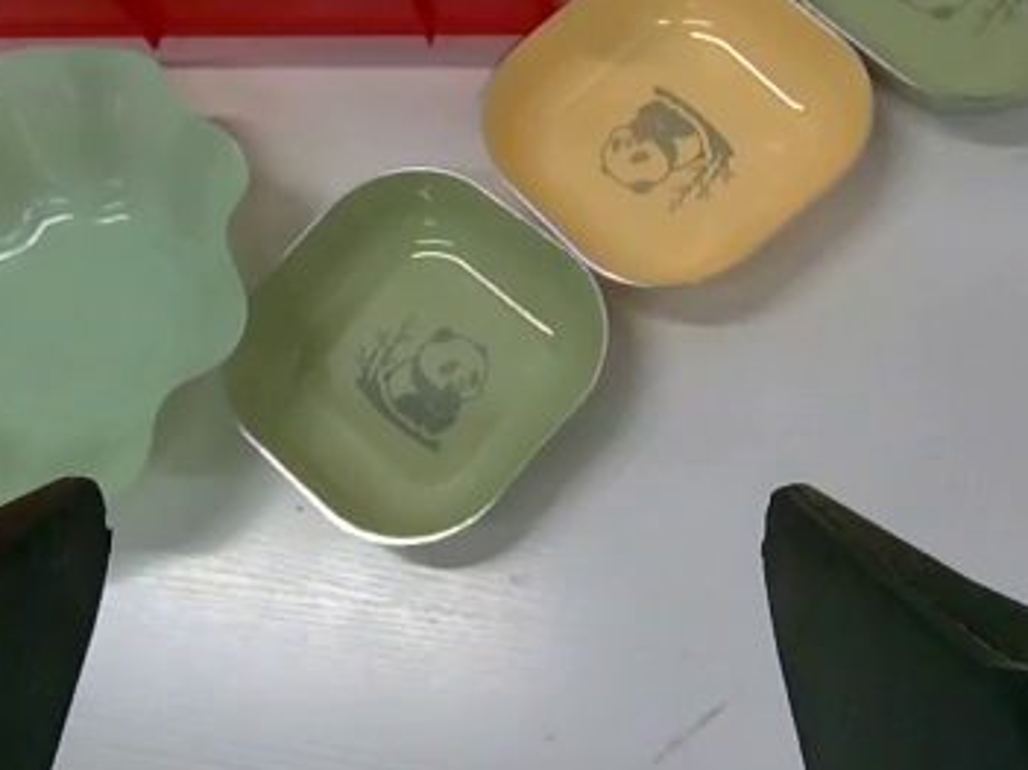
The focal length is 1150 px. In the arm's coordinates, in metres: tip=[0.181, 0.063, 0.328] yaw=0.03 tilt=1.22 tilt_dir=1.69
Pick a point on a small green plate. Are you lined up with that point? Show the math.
Small green plate: pixel (426, 335)
Going straight down, the gripper lands at: (647, 680)
Gap right in the picture: about -0.091 m
Gap up in the picture: about 0.147 m
Picture right, in the arm's axes = (cos(yaw), sin(yaw)) = (cos(0.03), sin(0.03)) = (1.000, 0.030)
Picture up, in the arm's axes = (-sin(yaw), cos(yaw)) = (-0.030, 1.000)
Move = gap right * picture right + gap up * picture up = -0.091 * (1.000, 0.030) + 0.147 * (-0.030, 1.000) = (-0.095, 0.144) m
Goal = tip + move = (0.181, 0.063) + (-0.095, 0.144) = (0.086, 0.207) m
Distance to move = sqrt((-0.095)^2 + 0.144^2) = 0.173 m
Lined up (within 0.02 m)? 0.173 >= 0.02, so no
